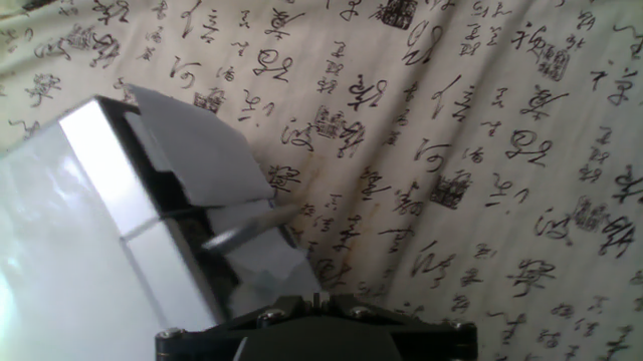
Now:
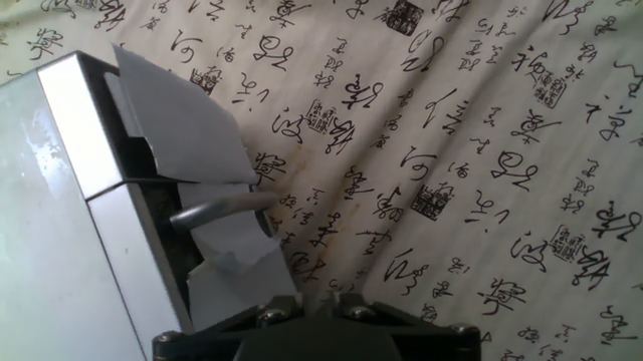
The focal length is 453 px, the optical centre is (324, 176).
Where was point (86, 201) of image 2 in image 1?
[124, 240]
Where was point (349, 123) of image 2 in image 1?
[357, 125]
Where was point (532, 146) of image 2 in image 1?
[543, 122]
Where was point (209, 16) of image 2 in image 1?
[204, 39]
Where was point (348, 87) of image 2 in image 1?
[352, 89]
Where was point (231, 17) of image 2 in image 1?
[226, 36]
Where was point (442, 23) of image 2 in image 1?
[438, 12]
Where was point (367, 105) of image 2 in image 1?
[373, 104]
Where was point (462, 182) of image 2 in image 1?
[478, 167]
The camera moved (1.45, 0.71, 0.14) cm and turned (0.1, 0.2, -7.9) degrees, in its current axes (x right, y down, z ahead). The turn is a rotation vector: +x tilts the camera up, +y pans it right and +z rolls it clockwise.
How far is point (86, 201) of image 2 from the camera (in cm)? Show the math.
In image 1: (124, 240)
Lens distortion: small
Without the rotation = (124, 240) rotated by (-0.1, -0.2, 7.9) degrees = (115, 213)
Shift in x = 115 − 86 = 29 px
Pixels from centre = 115 − 324 = -209 px
Depth = (focal length × move right − pixels from centre × move ahead) ÷ shift = (453 × 1.45 − (-209) × 0.14) ÷ 29 = (656.85 − (-29.26)) ÷ 29 = 686.11 ÷ 29 = 23.7 cm
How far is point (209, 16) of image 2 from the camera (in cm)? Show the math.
In image 1: (204, 39)
Lens distortion: small
Without the rotation = (204, 39) rotated by (-0.1, -0.2, 7.9) degrees = (222, 24)
Shift in x = 222 − 209 = 13 px
Pixels from centre = 222 − 324 = -102 px
Depth = (focal length × move right − pixels from centre × move ahead) ÷ shift = (453 × 1.45 − (-102) × 0.14) ÷ 13 = (656.85 − (-14.28)) ÷ 13 = 671.13 ÷ 13 = 51.6 cm
